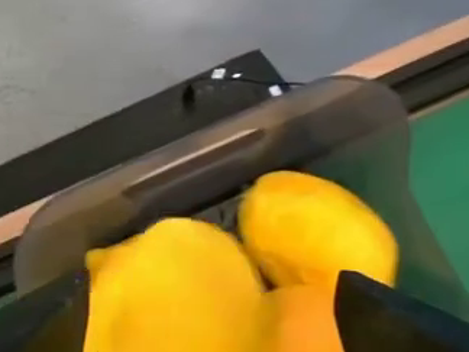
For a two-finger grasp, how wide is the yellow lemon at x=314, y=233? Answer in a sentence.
The breadth of the yellow lemon at x=314, y=233 is about 3.9 cm.
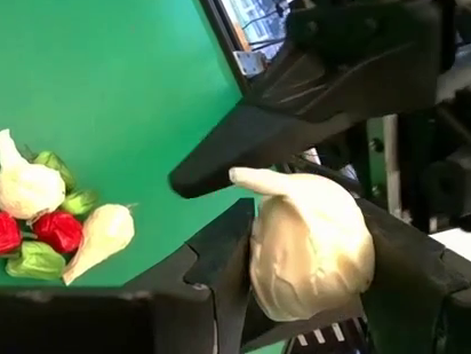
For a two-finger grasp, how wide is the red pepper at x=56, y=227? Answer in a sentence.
The breadth of the red pepper at x=56, y=227 is about 3.5 cm.
